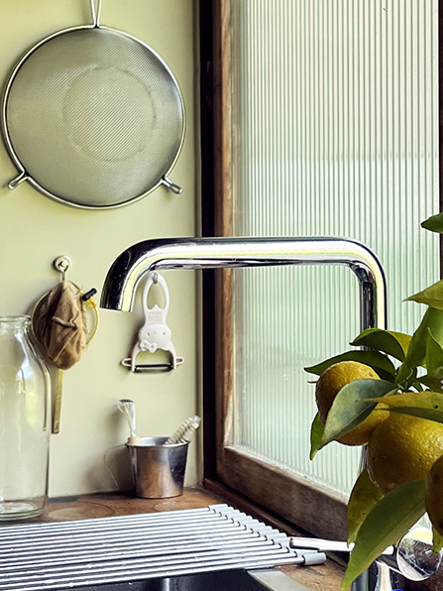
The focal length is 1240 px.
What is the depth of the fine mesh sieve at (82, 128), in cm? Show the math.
Edges: (1, 117), (185, 117)
Physical span ≈ 28.6 cm
Span in pixels = 185 - 1 = 184 px
Distance = focal length · physical span / span in pixels = 1240 · 28.6 / 184 = 192.7 cm
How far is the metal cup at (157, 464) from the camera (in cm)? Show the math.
Edges: (126, 446), (189, 446)
Physical span ≈ 9.6 cm
Span in pixels = 189 - 126 = 63 px
Distance = focal length · physical span / span in pixels = 1240 · 9.6 / 63 = 189.0 cm
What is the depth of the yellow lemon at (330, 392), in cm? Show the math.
Edges: (351, 361), (351, 446)
Physical span ≈ 5.7 cm
Span in pixels = 446 - 361 = 85 px
Distance = focal length · physical span / span in pixels = 1240 · 5.7 / 85 = 83.2 cm
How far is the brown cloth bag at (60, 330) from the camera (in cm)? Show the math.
Edges: (53, 286), (66, 368)
Physical span ≈ 12.5 cm
Span in pixels = √((66 - 53)² + (368 - 286)²) = 83 px
Distance = focal length · physical span / span in pixels = 1240 · 12.5 / 83 = 186.7 cm
